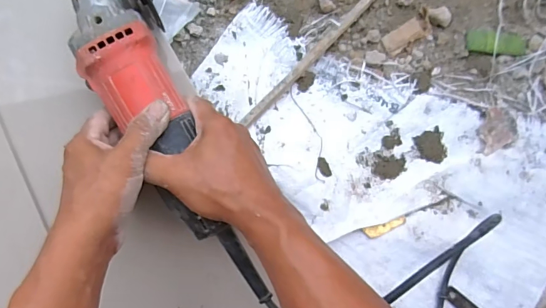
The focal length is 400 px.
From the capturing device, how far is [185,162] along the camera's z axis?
30.9cm

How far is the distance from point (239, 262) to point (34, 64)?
273 millimetres

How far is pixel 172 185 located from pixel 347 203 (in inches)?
8.55

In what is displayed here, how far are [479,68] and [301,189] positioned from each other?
25.6 cm

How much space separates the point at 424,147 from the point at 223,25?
0.900ft

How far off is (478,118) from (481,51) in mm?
81

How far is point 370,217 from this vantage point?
448 millimetres

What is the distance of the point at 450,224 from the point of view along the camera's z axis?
1.482 feet

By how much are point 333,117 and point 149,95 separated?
0.221 m

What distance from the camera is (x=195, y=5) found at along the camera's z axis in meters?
0.459

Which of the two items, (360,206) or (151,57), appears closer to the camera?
(151,57)

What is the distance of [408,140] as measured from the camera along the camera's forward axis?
18.24 inches

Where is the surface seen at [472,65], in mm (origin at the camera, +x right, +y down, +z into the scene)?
(236, -105, 471)

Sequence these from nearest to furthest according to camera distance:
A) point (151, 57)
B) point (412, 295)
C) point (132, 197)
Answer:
point (132, 197) < point (151, 57) < point (412, 295)

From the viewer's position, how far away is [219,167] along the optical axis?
306 millimetres

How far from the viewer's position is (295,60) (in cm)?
46.6

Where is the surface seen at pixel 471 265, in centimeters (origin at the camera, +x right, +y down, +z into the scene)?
(21.4, 11.9, 44.3)

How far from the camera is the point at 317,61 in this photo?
469 mm

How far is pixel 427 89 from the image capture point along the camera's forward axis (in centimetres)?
47.0

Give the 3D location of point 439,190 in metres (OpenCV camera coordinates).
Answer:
(0.187, 0.040, 0.455)

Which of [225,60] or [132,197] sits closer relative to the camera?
[132,197]

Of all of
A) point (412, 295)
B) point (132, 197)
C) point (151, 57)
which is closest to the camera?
point (132, 197)

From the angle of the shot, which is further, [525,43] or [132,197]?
[525,43]
